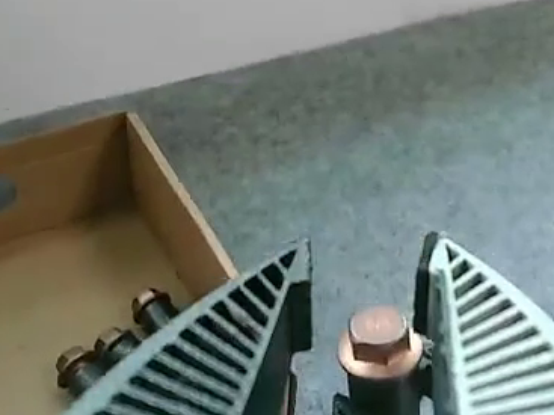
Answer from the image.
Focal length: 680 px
Report the depth value at the copper bolt near 378,344. In mm, please. A rough figure will do. Reply in plain English. Looks like 149 mm.
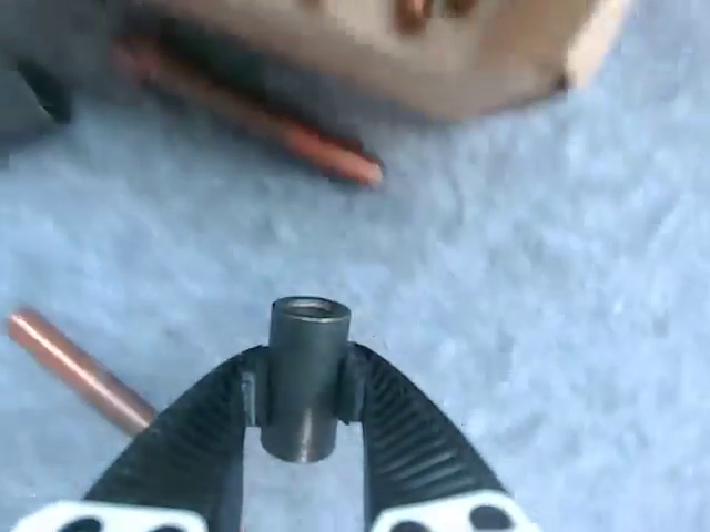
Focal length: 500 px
Report the depth value at the sleeve near 305,331. In mm, please. A rough figure will do. Reply in plain English. Looks like 109 mm.
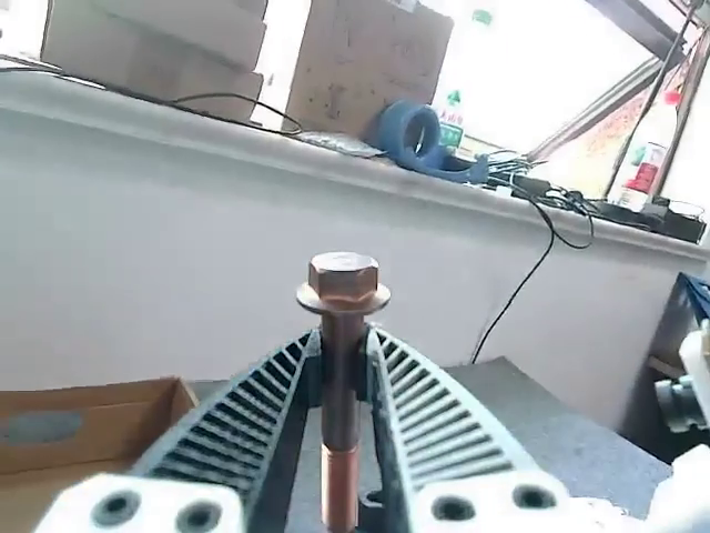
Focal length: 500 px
Report the depth value at the carton near 367,62. In mm, please. A rough figure will do. Reply in plain English. Looks like 525 mm.
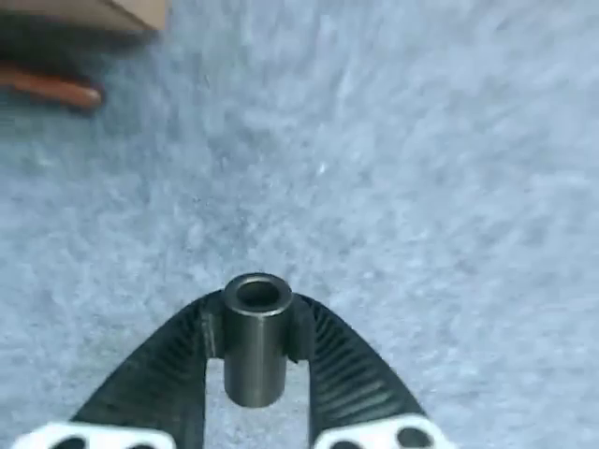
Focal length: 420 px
Report the depth value at the dark metal sleeve near 255,338. In mm, please. A rough figure will do. Reply in plain English. Looks like 109 mm.
